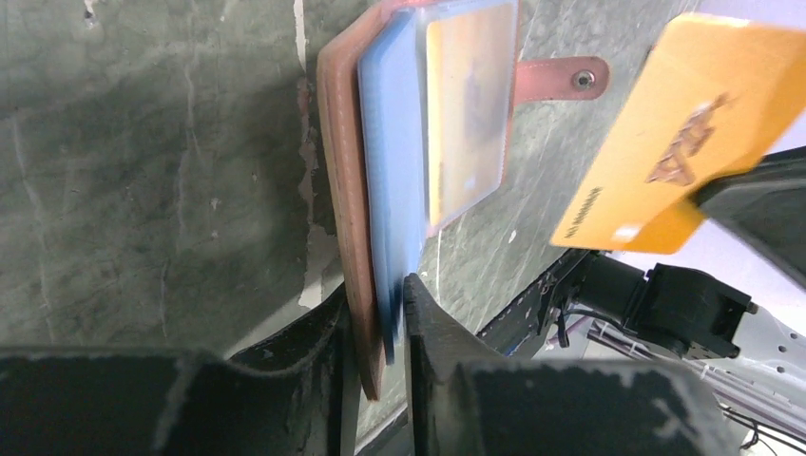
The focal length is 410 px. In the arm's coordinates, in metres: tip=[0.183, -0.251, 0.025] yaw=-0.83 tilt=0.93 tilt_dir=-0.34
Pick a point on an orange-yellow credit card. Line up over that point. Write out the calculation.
Orange-yellow credit card: at (718, 97)
Spot straight below the gripper: (343, 257)
Offset right in the image ~ 0.059 m
Offset up in the image ~ 0.066 m
Image right, in the arm's axes = (cos(yaw), sin(yaw)) = (cos(-0.83), sin(-0.83)) = (0.675, -0.738)
Image up, in the arm's axes = (-sin(yaw), cos(yaw)) = (0.738, 0.675)
Move = offset right * image right + offset up * image up = 0.059 * (0.675, -0.738) + 0.066 * (0.738, 0.675) = (0.089, 0.001) m
Goal = tip + move = (0.183, -0.251) + (0.089, 0.001) = (0.272, -0.250) m
Distance to move = sqrt(0.089**2 + 0.001**2) = 0.089 m
Lined up to begin with (within 0.02 m)? 0.089 >= 0.02, so no
